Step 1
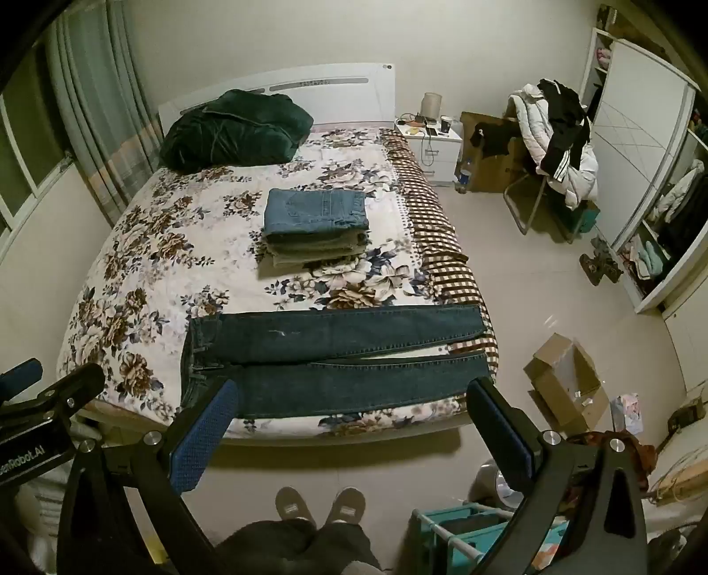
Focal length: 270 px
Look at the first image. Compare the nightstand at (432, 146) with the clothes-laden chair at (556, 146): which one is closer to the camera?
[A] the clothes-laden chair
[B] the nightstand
[A] the clothes-laden chair
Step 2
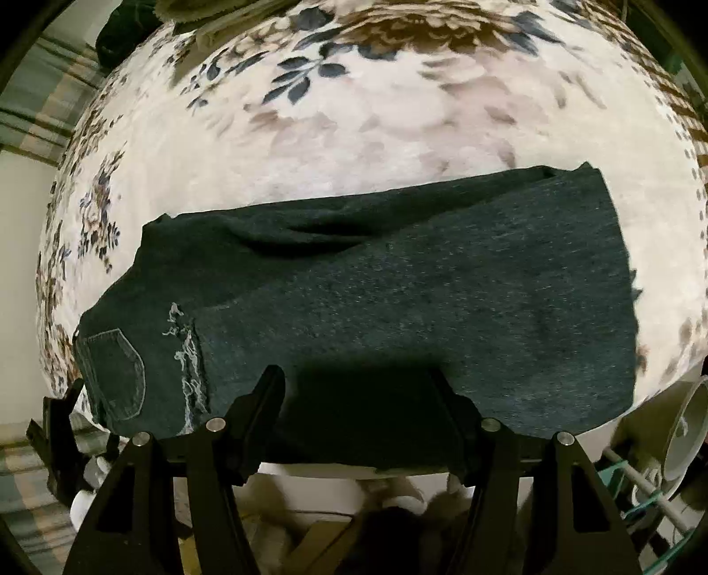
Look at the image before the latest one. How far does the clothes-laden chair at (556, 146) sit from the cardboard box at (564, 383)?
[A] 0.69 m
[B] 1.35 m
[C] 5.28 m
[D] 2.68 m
[B] 1.35 m
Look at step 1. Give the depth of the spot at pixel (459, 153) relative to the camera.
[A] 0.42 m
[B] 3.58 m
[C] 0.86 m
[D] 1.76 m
[D] 1.76 m
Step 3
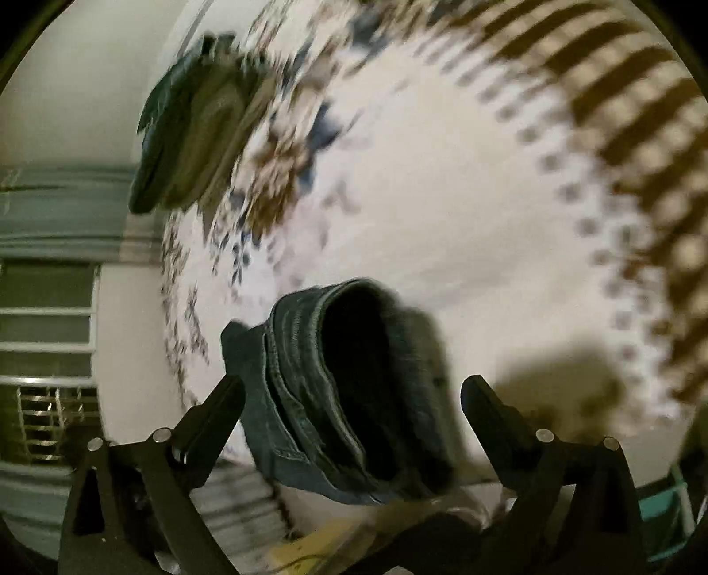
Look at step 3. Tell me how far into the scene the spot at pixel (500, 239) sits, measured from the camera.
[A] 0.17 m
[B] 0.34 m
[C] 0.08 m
[A] 0.17 m
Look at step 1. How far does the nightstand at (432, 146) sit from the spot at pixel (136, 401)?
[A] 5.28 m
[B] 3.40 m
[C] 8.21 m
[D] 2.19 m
[D] 2.19 m
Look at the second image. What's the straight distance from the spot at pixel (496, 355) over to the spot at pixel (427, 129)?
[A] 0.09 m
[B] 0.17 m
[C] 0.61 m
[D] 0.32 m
[B] 0.17 m
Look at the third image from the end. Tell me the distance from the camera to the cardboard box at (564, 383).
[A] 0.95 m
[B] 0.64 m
[A] 0.95 m
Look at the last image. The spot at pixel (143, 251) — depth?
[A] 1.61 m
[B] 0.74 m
[A] 1.61 m
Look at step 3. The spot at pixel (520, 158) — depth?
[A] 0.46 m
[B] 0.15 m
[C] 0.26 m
[B] 0.15 m
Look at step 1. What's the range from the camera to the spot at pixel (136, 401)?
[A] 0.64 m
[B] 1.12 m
[A] 0.64 m
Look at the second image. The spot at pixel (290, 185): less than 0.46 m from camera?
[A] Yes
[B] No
[A] Yes
